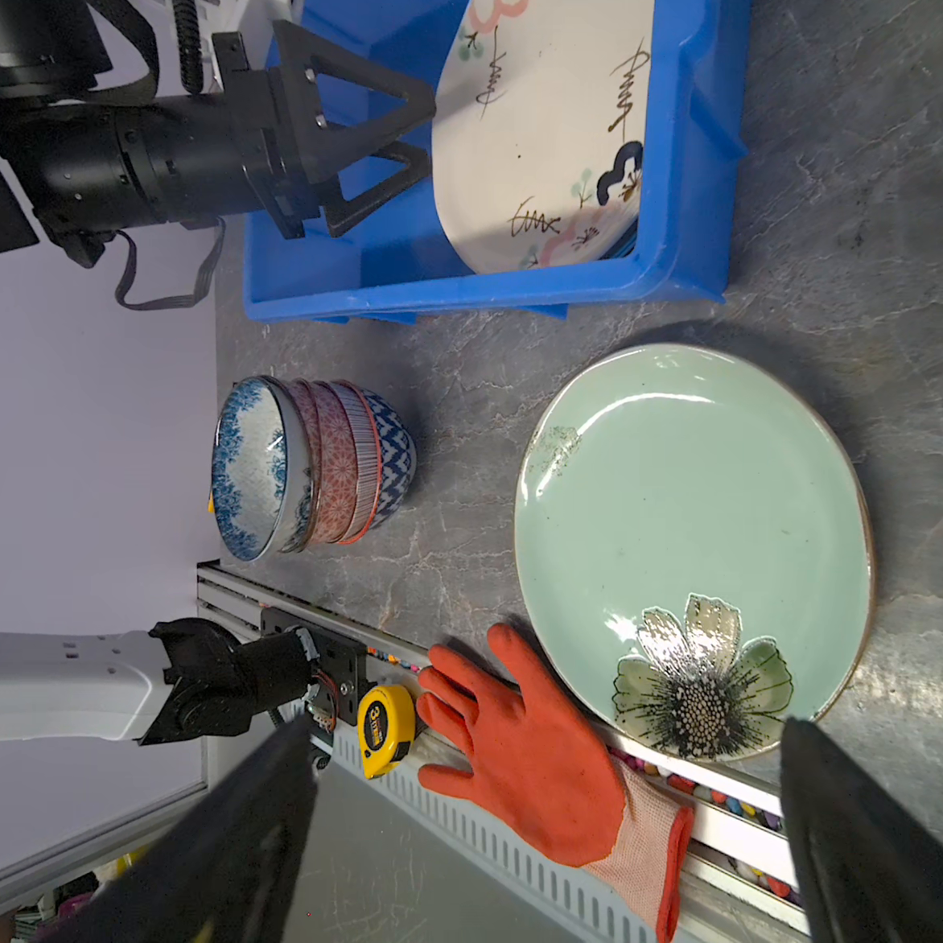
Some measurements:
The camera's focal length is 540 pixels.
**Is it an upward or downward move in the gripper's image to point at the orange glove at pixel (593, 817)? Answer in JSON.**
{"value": "down"}

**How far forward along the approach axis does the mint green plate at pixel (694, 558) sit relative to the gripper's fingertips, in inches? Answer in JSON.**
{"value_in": 6.5}

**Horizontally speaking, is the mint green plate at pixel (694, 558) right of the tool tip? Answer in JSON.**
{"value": true}

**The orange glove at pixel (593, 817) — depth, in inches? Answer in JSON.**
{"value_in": 12.9}

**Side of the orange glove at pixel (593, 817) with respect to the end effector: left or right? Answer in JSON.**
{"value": "right"}

